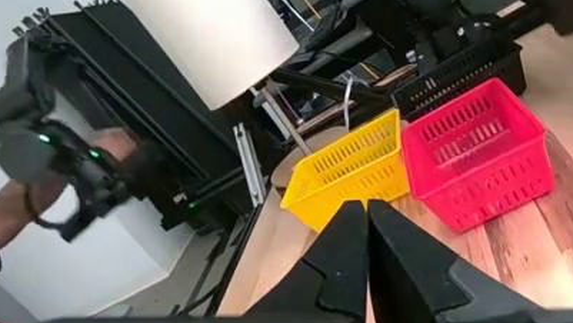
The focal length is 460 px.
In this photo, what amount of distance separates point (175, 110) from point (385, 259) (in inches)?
124.60

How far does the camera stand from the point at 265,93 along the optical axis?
2.162 feet

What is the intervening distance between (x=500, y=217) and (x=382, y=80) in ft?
1.714

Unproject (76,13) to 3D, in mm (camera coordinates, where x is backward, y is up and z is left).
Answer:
(-2999, 936, 1320)

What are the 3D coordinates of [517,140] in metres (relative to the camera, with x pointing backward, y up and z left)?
(-0.437, 0.020, -0.226)

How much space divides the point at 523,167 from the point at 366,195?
18.1 cm

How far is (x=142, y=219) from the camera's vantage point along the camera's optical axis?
339.5 cm

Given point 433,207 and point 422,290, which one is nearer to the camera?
point 422,290

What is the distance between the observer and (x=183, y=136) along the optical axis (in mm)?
3107

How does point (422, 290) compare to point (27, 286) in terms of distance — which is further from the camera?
point (27, 286)

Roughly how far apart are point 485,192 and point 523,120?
2.99 inches

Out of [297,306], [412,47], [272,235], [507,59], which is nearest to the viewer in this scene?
[297,306]

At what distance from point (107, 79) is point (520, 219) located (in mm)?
2966

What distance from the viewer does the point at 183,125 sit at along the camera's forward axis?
123.41 inches

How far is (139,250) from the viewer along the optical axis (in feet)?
10.948

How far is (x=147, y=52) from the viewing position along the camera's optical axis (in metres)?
3.223

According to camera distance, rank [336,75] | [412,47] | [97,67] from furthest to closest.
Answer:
[97,67]
[336,75]
[412,47]

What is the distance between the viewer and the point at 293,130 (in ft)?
2.247

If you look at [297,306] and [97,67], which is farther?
[97,67]

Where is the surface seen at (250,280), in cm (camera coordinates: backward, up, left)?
(-55.4, -13.8, 4.0)

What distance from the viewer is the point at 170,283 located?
324.2 cm

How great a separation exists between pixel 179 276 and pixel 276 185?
278.5 cm

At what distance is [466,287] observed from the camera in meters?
0.064
